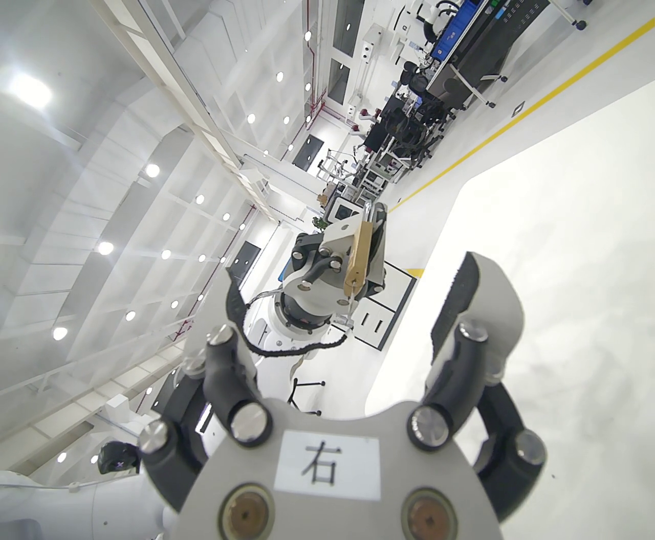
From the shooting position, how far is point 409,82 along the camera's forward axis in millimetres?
3732

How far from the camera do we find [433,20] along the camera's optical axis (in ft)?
9.340

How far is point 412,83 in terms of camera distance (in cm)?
368.2

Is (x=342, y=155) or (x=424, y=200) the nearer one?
(x=424, y=200)

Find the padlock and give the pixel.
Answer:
(358, 254)

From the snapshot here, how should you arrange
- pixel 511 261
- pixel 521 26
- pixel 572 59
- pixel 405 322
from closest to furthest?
pixel 511 261 < pixel 405 322 < pixel 572 59 < pixel 521 26

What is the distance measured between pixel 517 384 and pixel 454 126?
4.326 meters

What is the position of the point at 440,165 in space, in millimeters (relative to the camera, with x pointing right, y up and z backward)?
(1462, 1229, -3325)

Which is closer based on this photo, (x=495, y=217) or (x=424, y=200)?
(x=495, y=217)

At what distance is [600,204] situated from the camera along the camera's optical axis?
0.253 m

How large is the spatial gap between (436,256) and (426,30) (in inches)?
151.22

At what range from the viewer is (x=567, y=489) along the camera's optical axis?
0.162m

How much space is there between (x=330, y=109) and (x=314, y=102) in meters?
0.470

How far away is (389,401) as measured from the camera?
464mm

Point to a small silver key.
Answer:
[346, 319]

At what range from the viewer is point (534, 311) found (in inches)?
10.83

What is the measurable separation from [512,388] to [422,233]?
8.779ft

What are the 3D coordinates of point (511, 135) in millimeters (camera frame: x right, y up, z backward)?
(1443, 979, -1928)

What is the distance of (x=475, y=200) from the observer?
20.20 inches
